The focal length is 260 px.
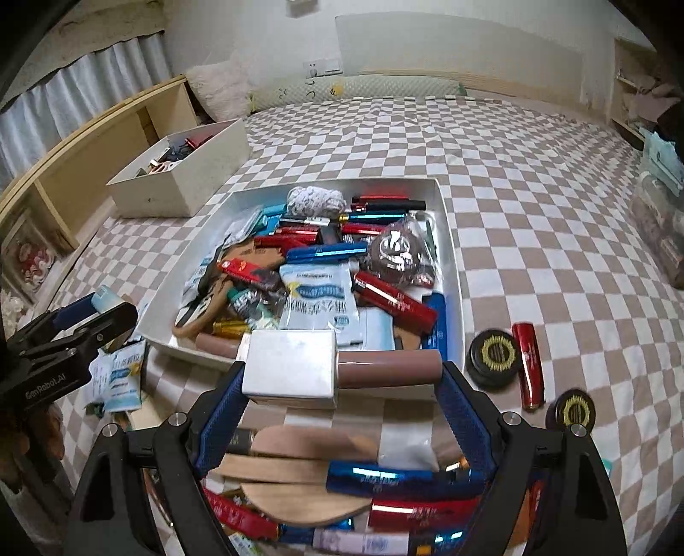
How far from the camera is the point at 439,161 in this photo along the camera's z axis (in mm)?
427

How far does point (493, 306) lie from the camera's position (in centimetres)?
23.2

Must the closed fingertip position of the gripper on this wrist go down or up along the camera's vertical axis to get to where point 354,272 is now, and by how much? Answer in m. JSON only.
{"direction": "up", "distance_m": 0.057}

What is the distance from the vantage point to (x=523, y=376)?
0.585 ft

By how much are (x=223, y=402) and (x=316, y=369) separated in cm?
3.7

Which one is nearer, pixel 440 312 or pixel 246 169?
pixel 440 312

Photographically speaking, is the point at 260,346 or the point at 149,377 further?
the point at 149,377

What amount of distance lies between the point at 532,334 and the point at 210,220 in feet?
1.364

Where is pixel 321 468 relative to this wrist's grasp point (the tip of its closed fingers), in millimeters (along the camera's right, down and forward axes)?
(-17, 83, 24)

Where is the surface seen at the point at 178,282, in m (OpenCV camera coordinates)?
(-0.208, -0.016, 0.284)

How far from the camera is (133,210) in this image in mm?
471

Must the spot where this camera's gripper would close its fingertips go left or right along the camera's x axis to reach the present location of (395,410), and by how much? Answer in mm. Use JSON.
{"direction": "right", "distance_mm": 39}

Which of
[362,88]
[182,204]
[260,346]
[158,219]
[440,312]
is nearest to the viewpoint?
[260,346]

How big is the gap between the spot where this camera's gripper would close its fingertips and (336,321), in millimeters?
83

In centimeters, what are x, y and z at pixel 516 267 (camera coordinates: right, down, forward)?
(19.7, -3.0, 25.5)

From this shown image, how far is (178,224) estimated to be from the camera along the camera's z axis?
436mm

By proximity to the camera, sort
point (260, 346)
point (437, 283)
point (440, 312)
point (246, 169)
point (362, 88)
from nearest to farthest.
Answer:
point (260, 346)
point (440, 312)
point (437, 283)
point (246, 169)
point (362, 88)

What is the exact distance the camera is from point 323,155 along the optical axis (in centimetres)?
50.6

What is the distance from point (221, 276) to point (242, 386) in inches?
8.69

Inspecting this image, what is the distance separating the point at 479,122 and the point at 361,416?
0.797 metres

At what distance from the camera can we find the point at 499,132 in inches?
20.08

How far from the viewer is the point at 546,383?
0.563 feet

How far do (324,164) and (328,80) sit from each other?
0.713 m

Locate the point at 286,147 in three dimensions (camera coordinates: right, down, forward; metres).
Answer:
(-0.142, -0.359, 0.564)

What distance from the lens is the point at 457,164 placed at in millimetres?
414

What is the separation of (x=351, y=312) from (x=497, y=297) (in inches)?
5.96

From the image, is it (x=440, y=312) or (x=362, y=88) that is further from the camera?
(x=362, y=88)
